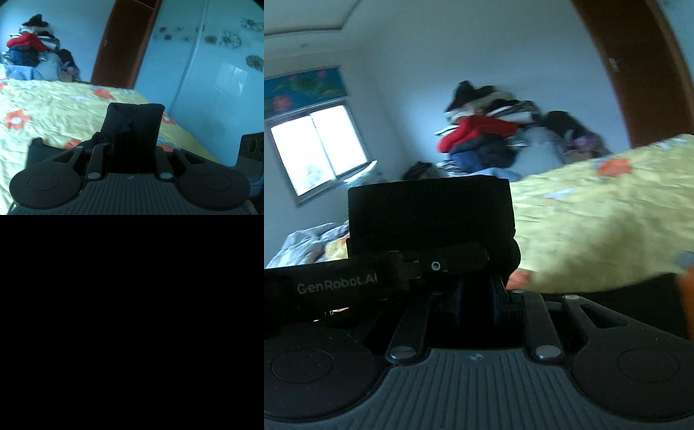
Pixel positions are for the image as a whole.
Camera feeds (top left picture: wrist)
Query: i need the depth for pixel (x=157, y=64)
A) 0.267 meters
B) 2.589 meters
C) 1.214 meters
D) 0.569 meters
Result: C)
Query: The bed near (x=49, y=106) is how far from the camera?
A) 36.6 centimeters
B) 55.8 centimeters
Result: A)
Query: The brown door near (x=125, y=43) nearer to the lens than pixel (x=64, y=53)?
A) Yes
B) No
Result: B)
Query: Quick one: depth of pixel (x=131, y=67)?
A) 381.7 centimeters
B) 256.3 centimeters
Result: B)
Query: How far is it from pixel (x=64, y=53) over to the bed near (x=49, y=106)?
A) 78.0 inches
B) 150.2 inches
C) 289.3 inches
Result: A)
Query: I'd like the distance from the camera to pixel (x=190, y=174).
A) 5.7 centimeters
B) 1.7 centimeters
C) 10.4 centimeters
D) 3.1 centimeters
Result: A)
